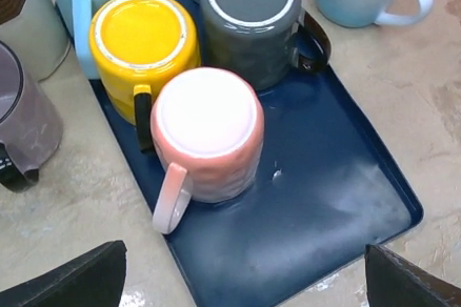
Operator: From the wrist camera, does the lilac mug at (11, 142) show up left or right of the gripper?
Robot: Left
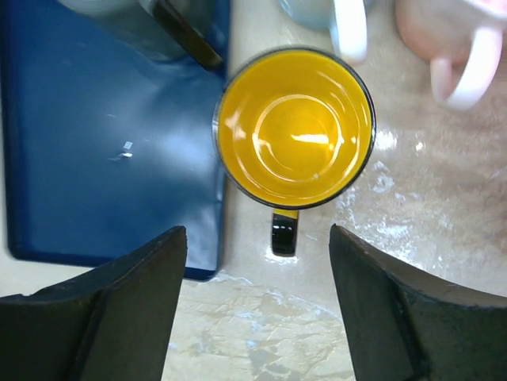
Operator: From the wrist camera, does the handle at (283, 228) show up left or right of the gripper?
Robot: Right
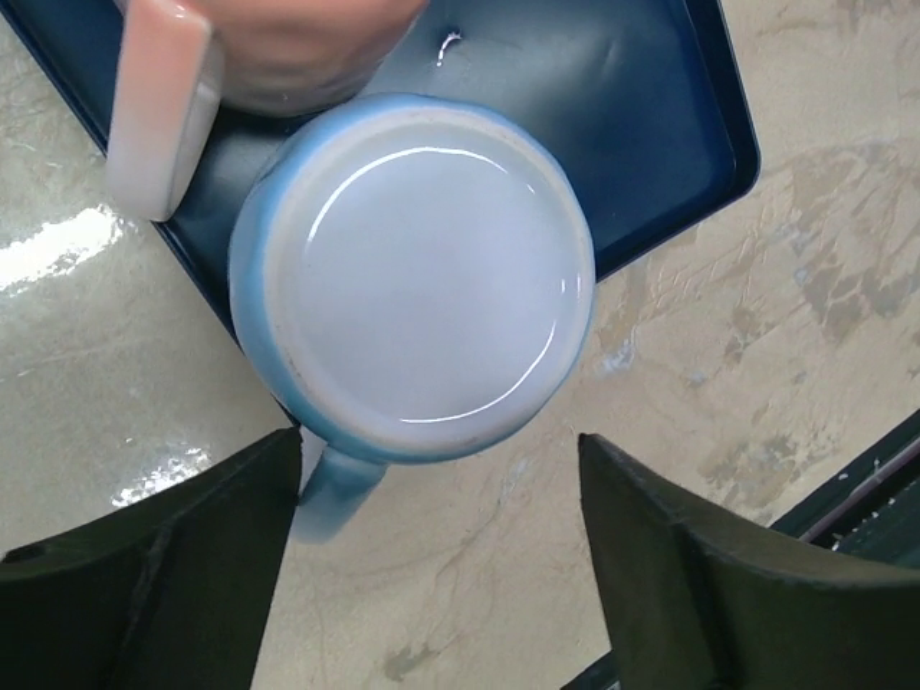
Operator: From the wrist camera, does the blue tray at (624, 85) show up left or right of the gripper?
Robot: Right
